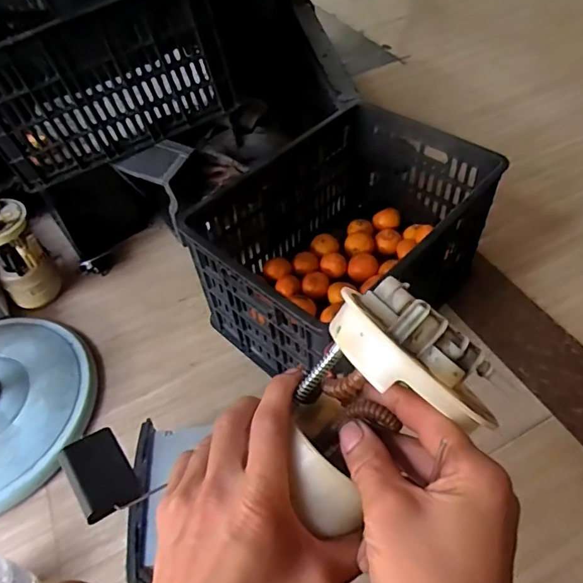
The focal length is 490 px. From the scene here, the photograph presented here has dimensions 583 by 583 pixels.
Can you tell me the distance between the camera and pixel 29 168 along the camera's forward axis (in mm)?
931

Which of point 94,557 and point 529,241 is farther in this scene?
point 529,241

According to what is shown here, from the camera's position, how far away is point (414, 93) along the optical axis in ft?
4.85

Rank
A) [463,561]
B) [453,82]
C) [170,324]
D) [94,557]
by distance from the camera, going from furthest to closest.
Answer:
1. [453,82]
2. [170,324]
3. [94,557]
4. [463,561]

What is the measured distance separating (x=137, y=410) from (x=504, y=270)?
776mm

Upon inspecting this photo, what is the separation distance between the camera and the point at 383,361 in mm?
277

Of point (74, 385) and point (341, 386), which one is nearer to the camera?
point (341, 386)

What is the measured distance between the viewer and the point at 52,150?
93.3 centimetres

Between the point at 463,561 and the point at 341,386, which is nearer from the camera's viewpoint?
the point at 463,561

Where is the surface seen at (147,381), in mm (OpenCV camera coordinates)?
(-268, 166, 927)

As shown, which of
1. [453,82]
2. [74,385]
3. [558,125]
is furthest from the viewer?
[453,82]

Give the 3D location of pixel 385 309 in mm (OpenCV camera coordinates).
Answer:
(59, 11, 315)

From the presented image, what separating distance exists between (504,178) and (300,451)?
43.67 inches

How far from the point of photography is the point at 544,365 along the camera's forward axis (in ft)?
2.96

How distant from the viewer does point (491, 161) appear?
847 millimetres

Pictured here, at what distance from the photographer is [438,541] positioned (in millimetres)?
235

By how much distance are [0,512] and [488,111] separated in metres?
1.50

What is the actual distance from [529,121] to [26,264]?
52.95 inches

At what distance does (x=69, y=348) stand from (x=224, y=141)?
52.1 centimetres

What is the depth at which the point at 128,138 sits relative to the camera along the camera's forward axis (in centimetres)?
95.0

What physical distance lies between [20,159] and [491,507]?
0.97 metres

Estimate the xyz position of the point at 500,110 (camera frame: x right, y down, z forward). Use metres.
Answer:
(0.611, -0.533, 1.431)

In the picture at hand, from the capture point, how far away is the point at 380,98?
4.722 ft
